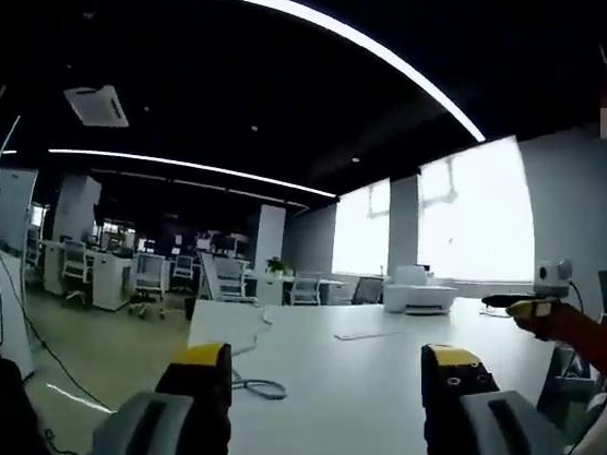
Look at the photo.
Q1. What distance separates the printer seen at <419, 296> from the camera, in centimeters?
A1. 110.1 cm

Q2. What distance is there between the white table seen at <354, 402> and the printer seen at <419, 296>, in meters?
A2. 0.998 m

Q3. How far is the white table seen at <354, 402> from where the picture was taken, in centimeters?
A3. 28.1 cm

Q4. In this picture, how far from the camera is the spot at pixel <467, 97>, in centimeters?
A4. 171.6 cm

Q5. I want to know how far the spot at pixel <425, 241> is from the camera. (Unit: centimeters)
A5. 297.0 cm

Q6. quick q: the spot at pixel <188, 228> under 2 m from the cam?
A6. No

